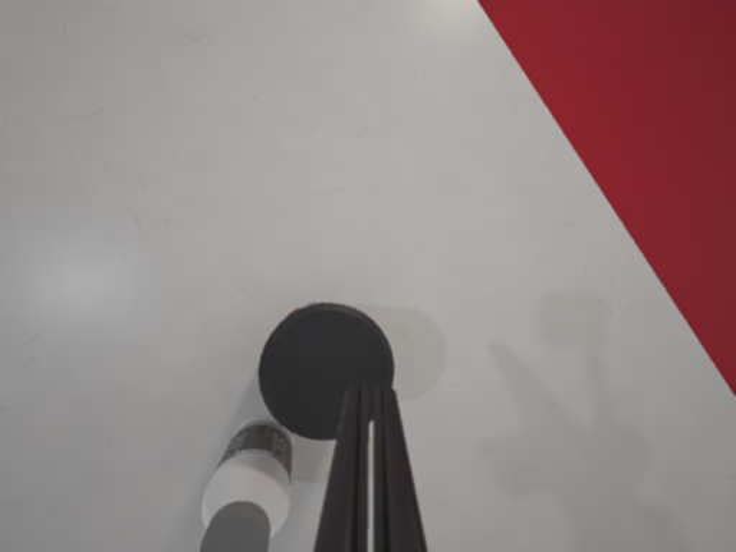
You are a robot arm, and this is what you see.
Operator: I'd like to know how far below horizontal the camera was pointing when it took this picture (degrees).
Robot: 79
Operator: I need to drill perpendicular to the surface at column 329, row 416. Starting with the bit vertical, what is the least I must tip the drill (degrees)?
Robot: 0
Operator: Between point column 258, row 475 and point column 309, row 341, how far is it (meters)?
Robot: 0.08
